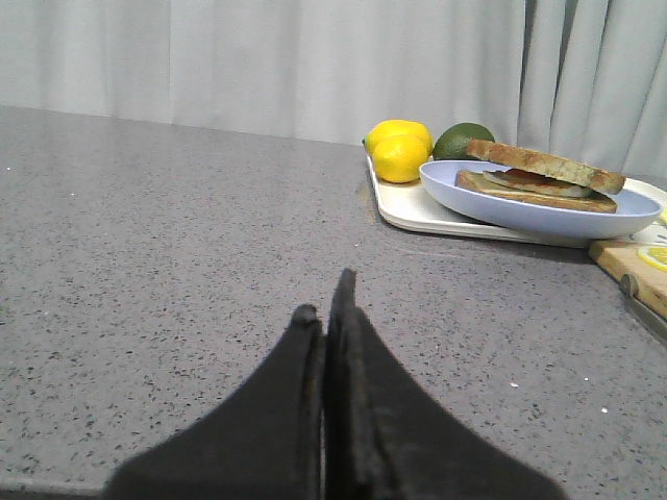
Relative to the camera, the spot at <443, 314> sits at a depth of 0.33 m.
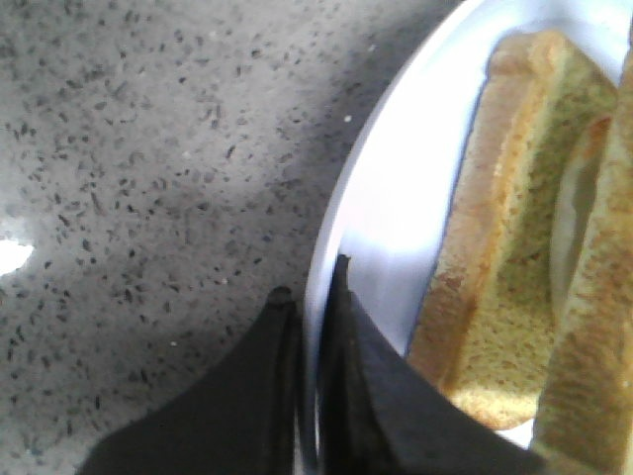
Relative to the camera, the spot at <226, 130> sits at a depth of 0.13 m.
